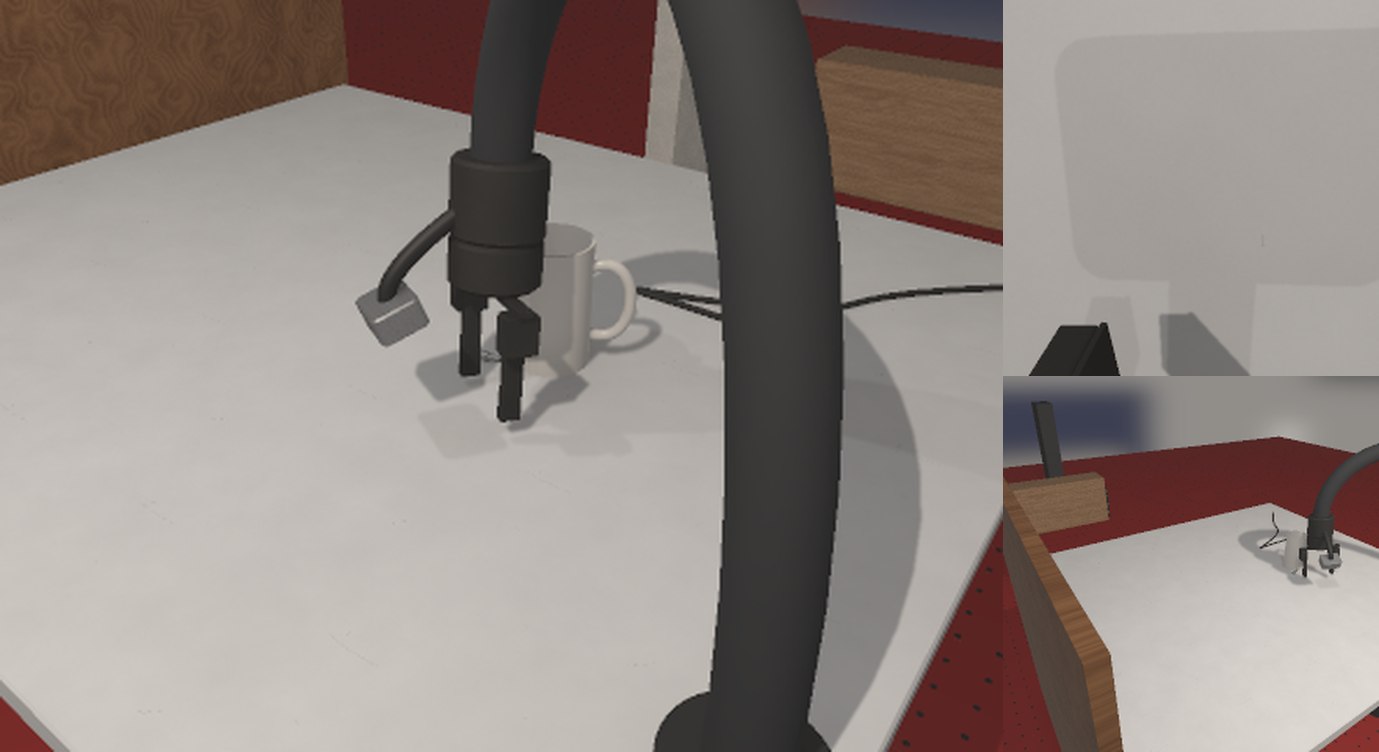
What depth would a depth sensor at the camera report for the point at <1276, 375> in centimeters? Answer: Its depth is about 11.2 cm.
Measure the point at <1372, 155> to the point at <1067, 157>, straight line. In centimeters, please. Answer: Approximately 5.9 cm.
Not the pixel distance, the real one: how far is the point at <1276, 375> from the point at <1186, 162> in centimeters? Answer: I'd say 5.1 cm.
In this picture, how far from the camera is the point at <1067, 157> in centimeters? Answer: It's about 10.7 cm away.
